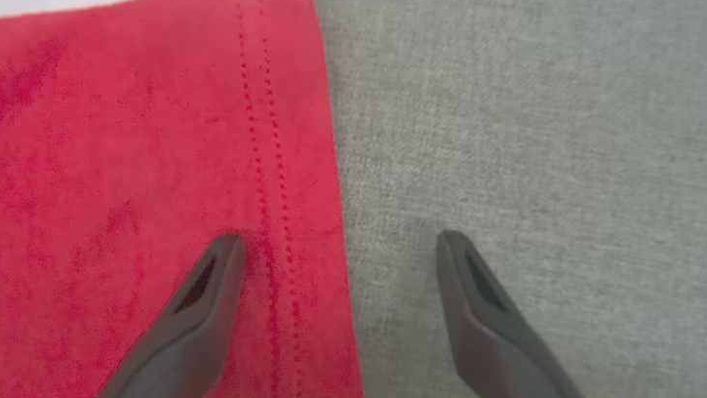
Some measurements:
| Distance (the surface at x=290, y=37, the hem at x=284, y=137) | 24 millimeters |
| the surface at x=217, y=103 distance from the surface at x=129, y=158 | 24 millimeters |
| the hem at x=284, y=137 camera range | 107 millimeters |
